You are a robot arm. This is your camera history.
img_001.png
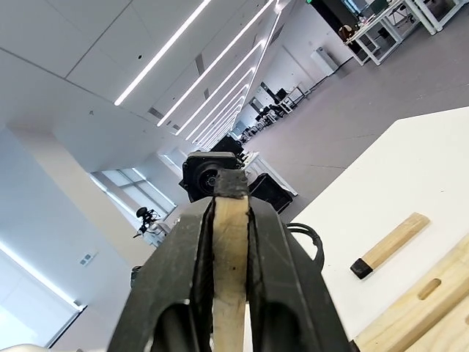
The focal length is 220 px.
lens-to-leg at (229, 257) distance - 3.0in
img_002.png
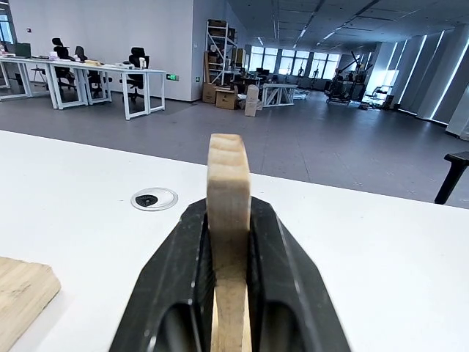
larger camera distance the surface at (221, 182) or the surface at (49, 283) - the surface at (49, 283)
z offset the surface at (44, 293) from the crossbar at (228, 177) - 2.9in
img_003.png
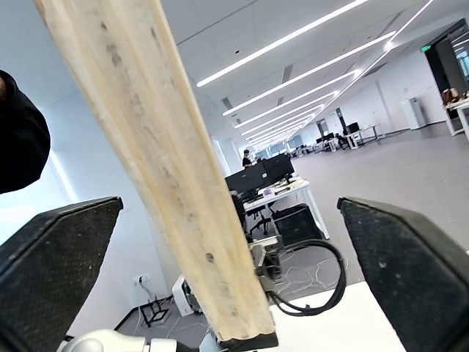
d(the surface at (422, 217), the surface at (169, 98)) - 6.9in
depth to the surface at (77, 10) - 5.7in
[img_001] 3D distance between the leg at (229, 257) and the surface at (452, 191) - 16.3in
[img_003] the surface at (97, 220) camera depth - 3.2in
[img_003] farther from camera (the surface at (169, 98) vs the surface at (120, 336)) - the surface at (120, 336)
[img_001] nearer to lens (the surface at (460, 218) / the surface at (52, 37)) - the surface at (460, 218)
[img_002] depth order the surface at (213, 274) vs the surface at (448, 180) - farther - the surface at (448, 180)
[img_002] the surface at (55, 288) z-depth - 5.6in
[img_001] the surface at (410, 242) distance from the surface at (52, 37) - 107.6in
